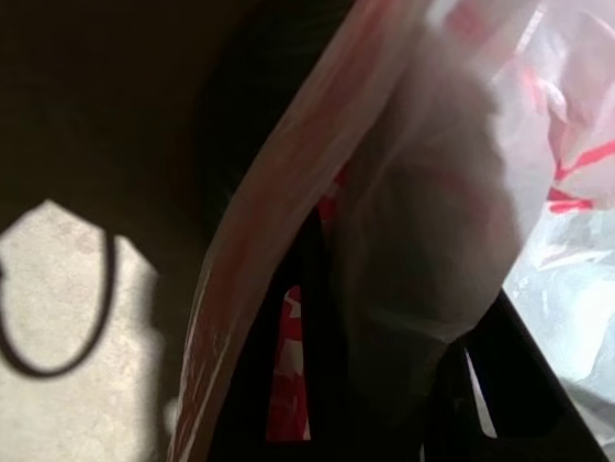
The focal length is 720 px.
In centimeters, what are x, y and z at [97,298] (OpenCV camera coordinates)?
(-11.3, 3.6, 38.2)

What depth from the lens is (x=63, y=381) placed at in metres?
0.389

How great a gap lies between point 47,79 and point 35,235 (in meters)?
0.078

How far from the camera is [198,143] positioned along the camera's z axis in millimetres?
378

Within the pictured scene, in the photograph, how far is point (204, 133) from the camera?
377 millimetres

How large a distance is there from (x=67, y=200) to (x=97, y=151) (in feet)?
0.096

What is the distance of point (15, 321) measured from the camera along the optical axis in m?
0.372

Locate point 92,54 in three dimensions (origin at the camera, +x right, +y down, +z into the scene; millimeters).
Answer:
(-104, -85, 348)

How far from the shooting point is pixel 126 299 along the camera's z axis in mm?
387

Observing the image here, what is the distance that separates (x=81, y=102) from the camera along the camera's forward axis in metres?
0.352

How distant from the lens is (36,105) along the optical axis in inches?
13.60

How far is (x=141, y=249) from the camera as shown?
0.382 meters

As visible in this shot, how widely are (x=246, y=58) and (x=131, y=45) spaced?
0.058 metres

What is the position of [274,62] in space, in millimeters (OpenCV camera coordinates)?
(-18, -88, 378)

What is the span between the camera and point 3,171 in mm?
349
